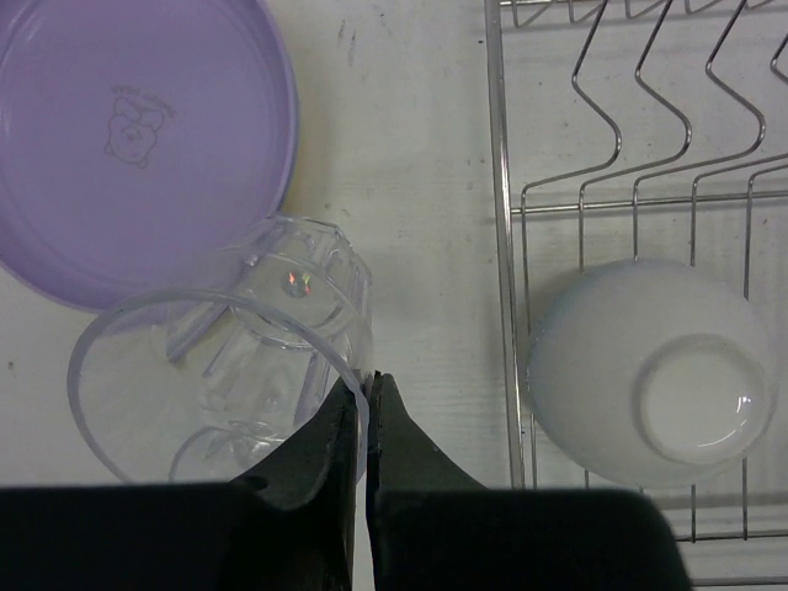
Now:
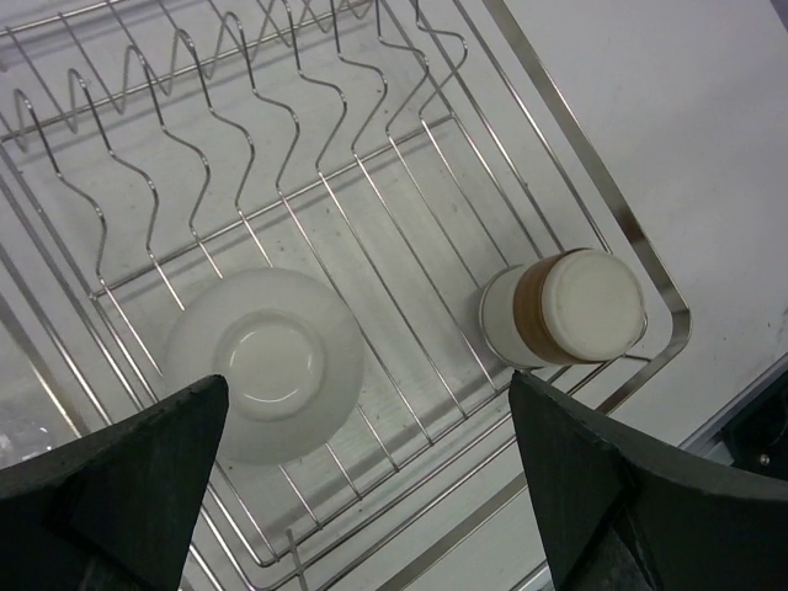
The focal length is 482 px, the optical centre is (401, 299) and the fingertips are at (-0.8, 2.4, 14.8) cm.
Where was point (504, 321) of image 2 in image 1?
out of view
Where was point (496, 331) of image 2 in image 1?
out of view
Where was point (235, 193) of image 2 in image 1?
[705, 173]
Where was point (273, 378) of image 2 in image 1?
[693, 422]
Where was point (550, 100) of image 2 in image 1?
out of view
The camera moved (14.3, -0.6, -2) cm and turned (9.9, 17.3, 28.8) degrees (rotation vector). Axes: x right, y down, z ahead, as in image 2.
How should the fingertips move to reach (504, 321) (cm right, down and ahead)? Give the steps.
Match in image 1: out of view, so can't triangulate
Estimated depth ≈ 31.4 cm
Right of the camera = (x - centre x) × depth / focal length = (504 - 401) × 31.4 / 482 = 6.7 cm
Down from the camera = (y - centre y) × depth / focal length = (321 - 299) × 31.4 / 482 = 1.4 cm
From the fingertips = (right, down, depth) - fingertips = (6.7, 1.4, 31.4) - (-0.8, 2.4, 14.8) = (7.5, -1.0, 16.6) cm
Would the fingertips close on that exact spot? no
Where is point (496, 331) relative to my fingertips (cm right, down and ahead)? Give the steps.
Match in image 1: out of view, so can't triangulate
Estimated depth ≈ 32.7 cm
Right of the camera = (x - centre x) × depth / focal length = (496 - 401) × 32.7 / 482 = 6.4 cm
Down from the camera = (y - centre y) × depth / focal length = (331 - 299) × 32.7 / 482 = 2.2 cm
From the fingertips = (right, down, depth) - fingertips = (6.4, 2.2, 32.7) - (-0.8, 2.4, 14.8) = (7.2, -0.2, 17.9) cm
Would the fingertips close on that exact spot? no
